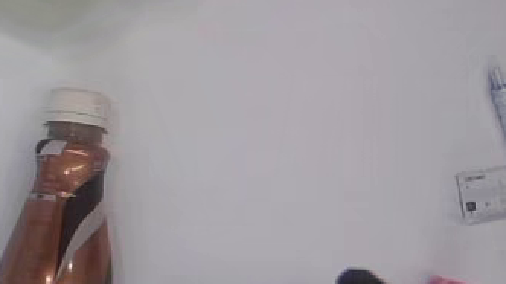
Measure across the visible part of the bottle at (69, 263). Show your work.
Real size: about 5.2 cm
Endpoints: (2, 261), (111, 265)
Size in the image = sqrt((111 - 2)^2 + (265 - 261)^2) = 109 px
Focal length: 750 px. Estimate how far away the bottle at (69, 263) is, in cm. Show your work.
Depth = focal length * real size / size in the image = 750 * 5.2 / 109 = 35.8 cm
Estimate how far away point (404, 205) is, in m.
0.430
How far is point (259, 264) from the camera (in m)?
0.416
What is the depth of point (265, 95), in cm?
42.6
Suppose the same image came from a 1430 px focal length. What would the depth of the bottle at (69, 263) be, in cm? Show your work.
Depth = focal length * real size / size in the image = 1430 * 5.2 / 109 = 68.2 cm
